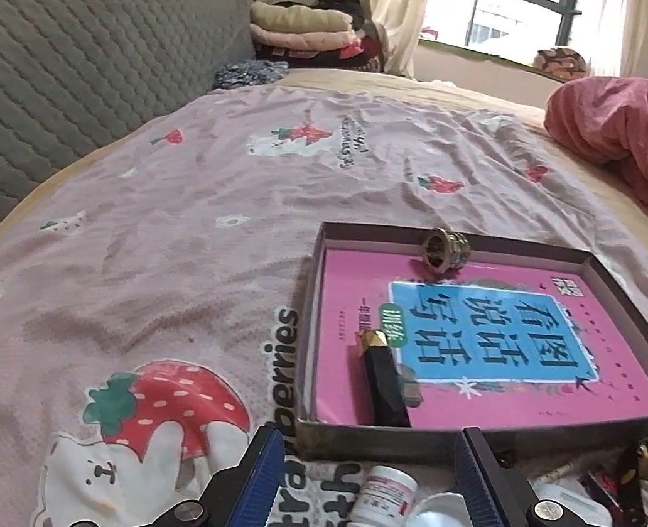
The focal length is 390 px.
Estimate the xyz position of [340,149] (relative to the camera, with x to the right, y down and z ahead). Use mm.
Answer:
(23, -193, 634)

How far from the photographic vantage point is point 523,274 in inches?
14.42

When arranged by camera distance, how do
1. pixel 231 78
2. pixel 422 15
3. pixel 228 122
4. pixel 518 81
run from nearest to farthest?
1. pixel 228 122
2. pixel 231 78
3. pixel 422 15
4. pixel 518 81

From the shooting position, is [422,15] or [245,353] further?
[422,15]

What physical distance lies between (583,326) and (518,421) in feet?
0.48

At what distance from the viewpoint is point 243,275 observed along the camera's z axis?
1.091 ft

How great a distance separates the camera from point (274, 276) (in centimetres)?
34.1

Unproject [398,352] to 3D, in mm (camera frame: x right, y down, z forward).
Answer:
(53, 64, 269)

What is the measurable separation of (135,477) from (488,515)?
19.3 centimetres

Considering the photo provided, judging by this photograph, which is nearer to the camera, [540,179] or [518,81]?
[540,179]

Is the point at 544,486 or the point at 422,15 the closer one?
the point at 544,486

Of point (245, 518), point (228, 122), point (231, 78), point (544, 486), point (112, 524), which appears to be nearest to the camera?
point (245, 518)

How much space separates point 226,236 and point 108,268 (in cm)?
12.4

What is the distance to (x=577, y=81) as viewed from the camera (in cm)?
85.3

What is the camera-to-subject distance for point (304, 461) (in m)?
0.19

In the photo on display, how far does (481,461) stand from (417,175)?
520 millimetres

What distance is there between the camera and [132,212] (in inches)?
16.75

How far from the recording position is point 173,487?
0.581ft

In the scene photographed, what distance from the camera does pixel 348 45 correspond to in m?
1.69

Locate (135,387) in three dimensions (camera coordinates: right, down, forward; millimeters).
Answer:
(-124, 73, 219)

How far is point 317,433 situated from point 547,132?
1269 mm

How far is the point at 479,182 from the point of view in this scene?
0.57m

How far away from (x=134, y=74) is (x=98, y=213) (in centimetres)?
56.7
